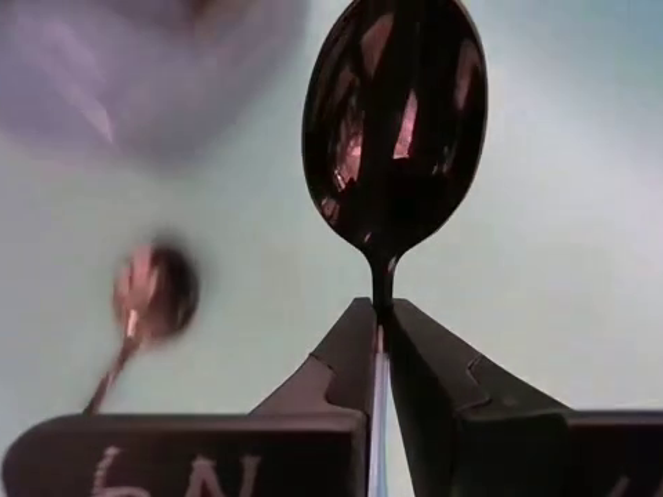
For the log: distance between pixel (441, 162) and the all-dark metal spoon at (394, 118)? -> 14 mm
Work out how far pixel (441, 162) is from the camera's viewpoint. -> 98 mm
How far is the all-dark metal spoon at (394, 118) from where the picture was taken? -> 96 mm
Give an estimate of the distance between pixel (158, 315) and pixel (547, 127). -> 210 mm
